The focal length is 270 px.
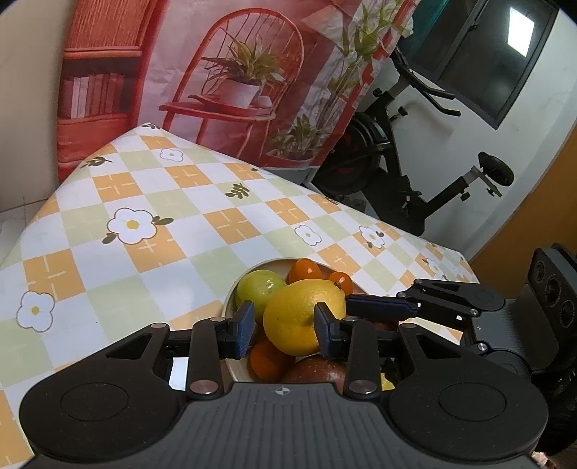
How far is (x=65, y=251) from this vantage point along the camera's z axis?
19.2 cm

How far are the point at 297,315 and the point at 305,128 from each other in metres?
1.062

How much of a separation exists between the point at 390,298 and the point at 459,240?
1477 millimetres

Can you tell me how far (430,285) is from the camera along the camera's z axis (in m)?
0.204

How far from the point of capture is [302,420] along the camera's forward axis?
4.9cm

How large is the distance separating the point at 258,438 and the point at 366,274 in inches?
14.10

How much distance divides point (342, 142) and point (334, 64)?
537mm

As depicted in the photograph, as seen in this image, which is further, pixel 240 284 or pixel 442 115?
pixel 442 115

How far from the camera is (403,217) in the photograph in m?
1.283

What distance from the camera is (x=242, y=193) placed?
1.272ft

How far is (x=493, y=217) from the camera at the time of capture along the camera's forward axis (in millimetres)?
1162

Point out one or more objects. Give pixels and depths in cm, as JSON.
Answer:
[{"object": "yellow lemon", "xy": [303, 318], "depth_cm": 16.5}, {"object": "bowl", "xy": [231, 299], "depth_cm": 21.8}, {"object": "red-brown apple", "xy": [317, 372], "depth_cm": 16.2}, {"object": "green fruit", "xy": [258, 289], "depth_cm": 21.9}, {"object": "red chair", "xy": [234, 72], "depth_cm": 65.4}]

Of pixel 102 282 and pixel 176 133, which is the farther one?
pixel 176 133

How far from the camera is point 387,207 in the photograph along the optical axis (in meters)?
1.335

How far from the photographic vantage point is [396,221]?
4.333 ft

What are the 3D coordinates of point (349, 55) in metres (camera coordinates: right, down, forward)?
(0.269, -0.761, 0.874)

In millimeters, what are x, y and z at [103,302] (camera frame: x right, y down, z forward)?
(-150, 49, 184)

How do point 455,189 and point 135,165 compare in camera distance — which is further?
point 455,189
